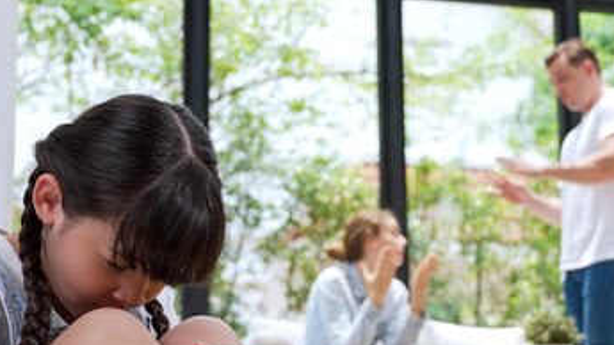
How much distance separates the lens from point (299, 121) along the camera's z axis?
554 centimetres

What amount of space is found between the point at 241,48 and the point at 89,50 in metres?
0.68

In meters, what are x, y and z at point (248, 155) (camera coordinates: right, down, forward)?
(-0.26, -0.08, 5.42)

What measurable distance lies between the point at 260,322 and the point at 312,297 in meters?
0.40

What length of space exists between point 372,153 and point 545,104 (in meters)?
0.91

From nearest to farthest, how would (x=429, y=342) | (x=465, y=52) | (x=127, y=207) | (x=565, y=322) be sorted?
(x=127, y=207)
(x=565, y=322)
(x=429, y=342)
(x=465, y=52)

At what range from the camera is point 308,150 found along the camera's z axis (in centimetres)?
551

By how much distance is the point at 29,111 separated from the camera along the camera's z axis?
532 centimetres

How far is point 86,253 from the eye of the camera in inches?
51.3

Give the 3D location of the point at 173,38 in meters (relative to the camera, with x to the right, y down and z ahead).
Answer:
(-0.61, -0.61, 5.52)

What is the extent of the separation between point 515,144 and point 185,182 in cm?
459

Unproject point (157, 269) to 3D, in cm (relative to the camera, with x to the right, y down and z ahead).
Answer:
(-16, 11, 130)

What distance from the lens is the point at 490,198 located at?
18.5 ft

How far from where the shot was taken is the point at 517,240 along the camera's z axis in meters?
5.63

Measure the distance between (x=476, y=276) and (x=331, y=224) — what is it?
2.37 ft

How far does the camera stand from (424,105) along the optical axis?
5.67m

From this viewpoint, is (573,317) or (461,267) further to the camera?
(461,267)

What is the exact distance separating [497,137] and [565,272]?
69.1 inches

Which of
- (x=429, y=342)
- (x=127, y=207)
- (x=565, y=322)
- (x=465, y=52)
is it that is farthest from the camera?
(x=465, y=52)

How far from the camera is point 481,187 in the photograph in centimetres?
561

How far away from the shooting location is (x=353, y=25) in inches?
225

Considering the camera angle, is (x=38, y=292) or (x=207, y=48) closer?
(x=38, y=292)
